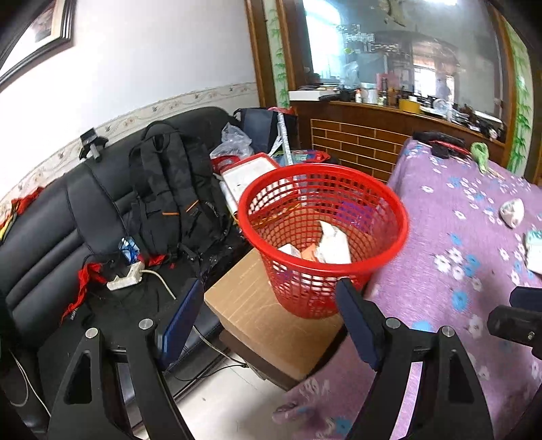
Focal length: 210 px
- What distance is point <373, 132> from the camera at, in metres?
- 0.838 metres or so.
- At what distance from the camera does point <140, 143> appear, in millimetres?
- Roughly 588 millimetres from the viewpoint.
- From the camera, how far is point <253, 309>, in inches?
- 12.9 inches, roughly.
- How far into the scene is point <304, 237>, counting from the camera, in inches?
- It's 14.9 inches away.
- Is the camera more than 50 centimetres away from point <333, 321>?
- no
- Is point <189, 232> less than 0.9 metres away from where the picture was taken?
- yes
